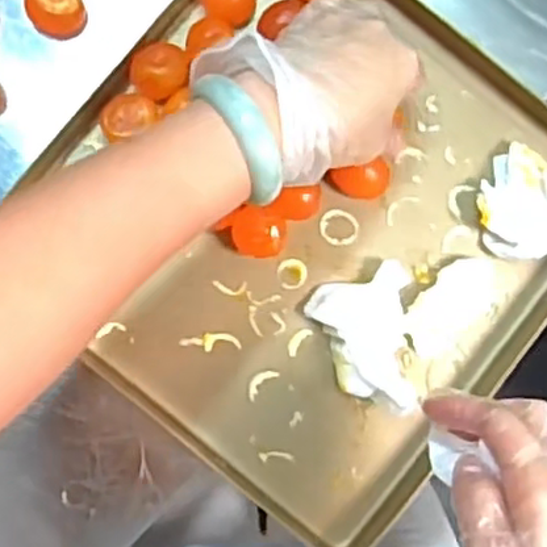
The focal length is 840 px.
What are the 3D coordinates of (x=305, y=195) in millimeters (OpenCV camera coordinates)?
(19, -46, 486)

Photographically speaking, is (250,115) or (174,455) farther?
(174,455)

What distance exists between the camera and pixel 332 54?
392 millimetres

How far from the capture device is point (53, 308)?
0.298m

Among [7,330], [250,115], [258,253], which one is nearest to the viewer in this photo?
[7,330]

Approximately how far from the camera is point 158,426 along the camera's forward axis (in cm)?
49.3

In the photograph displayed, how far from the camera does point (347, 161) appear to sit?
15.72 inches

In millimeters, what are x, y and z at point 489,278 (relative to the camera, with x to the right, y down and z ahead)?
(126, 2, 489)

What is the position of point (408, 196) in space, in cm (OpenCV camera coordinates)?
(8.1, -4.7, 50.4)

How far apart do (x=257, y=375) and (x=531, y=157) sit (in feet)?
0.676

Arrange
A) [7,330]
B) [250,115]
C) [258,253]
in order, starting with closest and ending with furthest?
[7,330]
[250,115]
[258,253]

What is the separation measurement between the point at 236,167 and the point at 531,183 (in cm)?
21.8

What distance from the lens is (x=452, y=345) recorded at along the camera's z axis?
49.5 centimetres

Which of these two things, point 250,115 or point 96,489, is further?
point 96,489

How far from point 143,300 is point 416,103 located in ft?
0.662

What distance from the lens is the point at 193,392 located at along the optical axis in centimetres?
49.4

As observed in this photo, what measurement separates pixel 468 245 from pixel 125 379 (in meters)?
0.217

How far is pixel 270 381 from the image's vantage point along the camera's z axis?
1.631 ft

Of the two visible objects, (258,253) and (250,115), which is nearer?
(250,115)

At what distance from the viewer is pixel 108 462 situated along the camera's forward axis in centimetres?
49.3

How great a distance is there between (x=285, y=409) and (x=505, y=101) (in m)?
0.227

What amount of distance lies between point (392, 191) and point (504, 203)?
0.065m

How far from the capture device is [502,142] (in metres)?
0.503
